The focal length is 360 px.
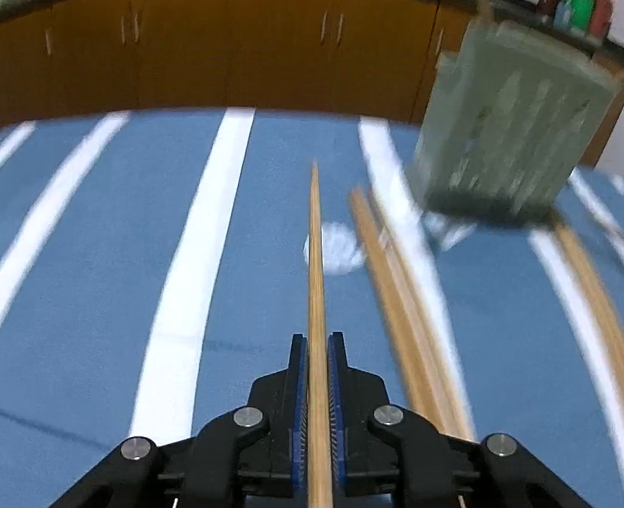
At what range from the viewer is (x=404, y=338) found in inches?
7.35

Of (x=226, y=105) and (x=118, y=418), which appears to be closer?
(x=118, y=418)

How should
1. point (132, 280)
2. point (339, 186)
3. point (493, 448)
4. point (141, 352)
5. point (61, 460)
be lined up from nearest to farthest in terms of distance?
point (493, 448)
point (61, 460)
point (141, 352)
point (132, 280)
point (339, 186)

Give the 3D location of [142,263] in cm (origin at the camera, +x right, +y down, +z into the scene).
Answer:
(-10.3, 0.6, 20.4)

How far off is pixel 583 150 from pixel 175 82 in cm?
142.0

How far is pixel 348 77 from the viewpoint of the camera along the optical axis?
129.7cm

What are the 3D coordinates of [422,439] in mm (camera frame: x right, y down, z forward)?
(23, 39, 68)

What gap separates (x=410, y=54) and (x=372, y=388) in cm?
143.1

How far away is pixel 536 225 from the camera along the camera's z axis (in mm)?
279

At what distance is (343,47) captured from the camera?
3.943ft

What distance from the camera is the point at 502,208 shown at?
268mm

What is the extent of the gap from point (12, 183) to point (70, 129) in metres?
0.09

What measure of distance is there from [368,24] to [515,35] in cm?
114.5

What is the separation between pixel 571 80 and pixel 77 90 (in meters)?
1.69

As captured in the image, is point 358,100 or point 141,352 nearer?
point 141,352

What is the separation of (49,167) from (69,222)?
9.4cm

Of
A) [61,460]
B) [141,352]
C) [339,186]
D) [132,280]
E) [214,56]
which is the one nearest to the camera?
[61,460]

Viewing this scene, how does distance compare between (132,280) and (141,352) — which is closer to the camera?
(141,352)

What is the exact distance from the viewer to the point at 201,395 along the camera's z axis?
0.511 ft

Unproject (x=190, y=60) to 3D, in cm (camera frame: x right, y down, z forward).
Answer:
(-47.0, -74.0, 120.7)

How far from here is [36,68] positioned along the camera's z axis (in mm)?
1100

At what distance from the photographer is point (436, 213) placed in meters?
0.27

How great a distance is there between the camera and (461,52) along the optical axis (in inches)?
7.37
